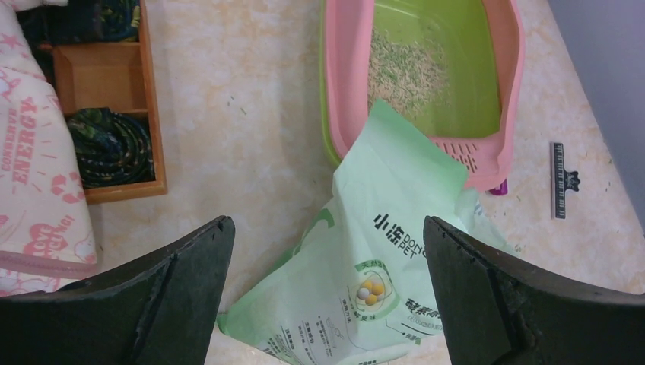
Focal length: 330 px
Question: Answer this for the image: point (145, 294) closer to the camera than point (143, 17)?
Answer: Yes

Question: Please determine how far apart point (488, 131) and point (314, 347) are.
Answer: 38.5 centimetres

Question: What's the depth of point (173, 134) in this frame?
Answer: 41.8 centimetres

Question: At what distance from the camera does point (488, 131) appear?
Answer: 48.0 centimetres

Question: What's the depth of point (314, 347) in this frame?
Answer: 28.0 centimetres

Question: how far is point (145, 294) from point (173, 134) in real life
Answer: 38.3 centimetres

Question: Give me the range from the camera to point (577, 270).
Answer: 56.9 centimetres

